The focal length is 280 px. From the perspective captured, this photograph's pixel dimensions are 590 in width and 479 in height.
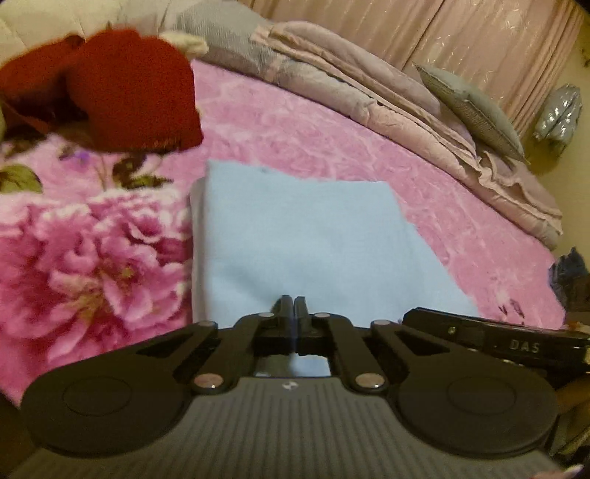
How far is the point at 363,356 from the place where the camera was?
6.9 centimetres

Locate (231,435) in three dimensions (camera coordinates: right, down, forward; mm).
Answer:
(-11, 39, 41)

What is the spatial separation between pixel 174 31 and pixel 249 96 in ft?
1.139

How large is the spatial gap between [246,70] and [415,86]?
0.492 m

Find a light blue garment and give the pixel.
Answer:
(295,228)

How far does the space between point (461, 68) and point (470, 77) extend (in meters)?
0.097

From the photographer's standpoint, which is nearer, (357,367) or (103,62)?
(357,367)

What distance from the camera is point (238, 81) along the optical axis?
56.7 centimetres

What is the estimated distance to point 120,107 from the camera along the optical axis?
225mm

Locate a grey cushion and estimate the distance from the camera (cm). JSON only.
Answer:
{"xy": [476, 111], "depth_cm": 61.2}

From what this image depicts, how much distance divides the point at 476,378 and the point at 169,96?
0.357 meters

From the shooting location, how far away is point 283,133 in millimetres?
443

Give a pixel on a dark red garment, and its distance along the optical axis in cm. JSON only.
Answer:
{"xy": [122, 92], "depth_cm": 22.5}

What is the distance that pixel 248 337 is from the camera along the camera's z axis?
0.272 ft

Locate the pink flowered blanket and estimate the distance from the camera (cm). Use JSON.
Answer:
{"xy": [332, 129], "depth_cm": 57.3}

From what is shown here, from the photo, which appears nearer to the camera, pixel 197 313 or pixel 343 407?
pixel 343 407

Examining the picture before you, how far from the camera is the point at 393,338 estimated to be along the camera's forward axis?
0.077m

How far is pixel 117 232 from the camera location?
0.180m

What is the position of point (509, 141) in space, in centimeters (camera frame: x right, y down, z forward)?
(74.2, -31.3, 65.4)

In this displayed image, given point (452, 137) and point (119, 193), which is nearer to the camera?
point (119, 193)

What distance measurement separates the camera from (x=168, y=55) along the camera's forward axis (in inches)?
11.43
